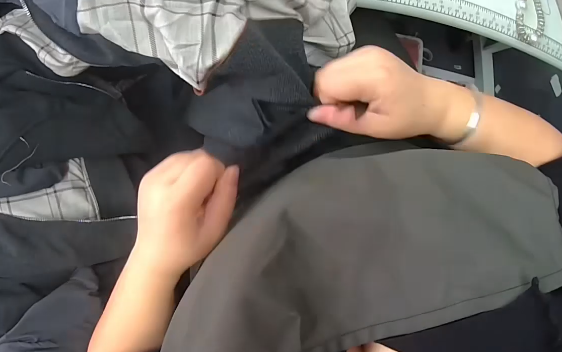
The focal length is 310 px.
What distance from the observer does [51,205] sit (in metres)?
0.31

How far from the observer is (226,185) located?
0.24 m

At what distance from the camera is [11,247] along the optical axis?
9.87 inches

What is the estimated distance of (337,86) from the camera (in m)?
0.22

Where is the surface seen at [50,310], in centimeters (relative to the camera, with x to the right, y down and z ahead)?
(-28.0, 15.6, 27.4)

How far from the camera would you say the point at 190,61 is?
0.20m

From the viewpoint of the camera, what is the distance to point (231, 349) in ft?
0.49

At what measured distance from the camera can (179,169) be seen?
0.22 meters

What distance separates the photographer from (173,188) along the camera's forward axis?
217 mm

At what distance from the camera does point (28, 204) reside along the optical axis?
11.22 inches
